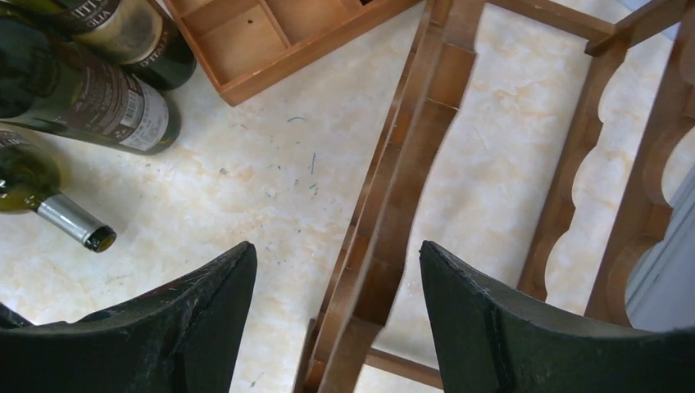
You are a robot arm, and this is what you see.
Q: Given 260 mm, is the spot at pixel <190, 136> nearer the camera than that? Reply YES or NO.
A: NO.
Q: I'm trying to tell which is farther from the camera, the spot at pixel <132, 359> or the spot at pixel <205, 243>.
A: The spot at pixel <205, 243>.
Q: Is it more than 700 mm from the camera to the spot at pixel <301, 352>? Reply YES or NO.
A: NO.
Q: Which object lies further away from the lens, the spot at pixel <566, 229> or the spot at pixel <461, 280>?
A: The spot at pixel <566, 229>.
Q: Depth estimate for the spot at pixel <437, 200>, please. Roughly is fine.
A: 411 mm.
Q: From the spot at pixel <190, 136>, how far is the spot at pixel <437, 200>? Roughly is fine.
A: 293 mm.
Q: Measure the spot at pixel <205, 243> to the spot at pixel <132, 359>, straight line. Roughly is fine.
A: 364 mm.
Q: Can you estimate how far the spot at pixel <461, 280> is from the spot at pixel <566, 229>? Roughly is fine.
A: 341 mm.
